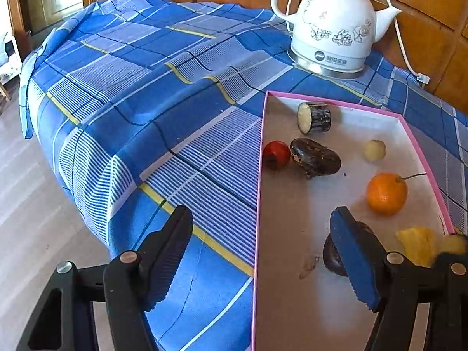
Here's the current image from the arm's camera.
Question: Do you know how wide the dark fruit located at column 276, row 153 is (inches)? Return JSON.
Answer: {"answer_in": 1.0}

Question: The pink-rimmed box located at column 311, row 327 or the dark fruit located at column 276, row 153: which one is farther away from the camera? Return JSON.
Answer: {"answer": "dark fruit"}

Question: Report the depth value at the white electric kettle located at column 336, row 26. (Unit: inches) Return JSON.
Answer: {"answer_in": 13.2}

